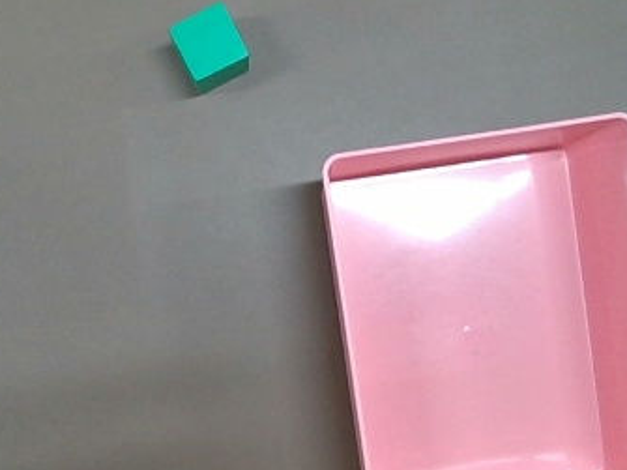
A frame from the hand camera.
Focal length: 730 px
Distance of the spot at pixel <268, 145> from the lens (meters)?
about 0.64 m

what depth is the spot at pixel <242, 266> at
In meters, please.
about 0.64 m

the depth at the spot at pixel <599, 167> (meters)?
about 0.63 m

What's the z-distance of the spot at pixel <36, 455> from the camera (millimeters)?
about 615 mm

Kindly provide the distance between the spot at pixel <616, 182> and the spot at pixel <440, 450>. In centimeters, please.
about 27 cm

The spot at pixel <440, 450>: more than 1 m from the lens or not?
no

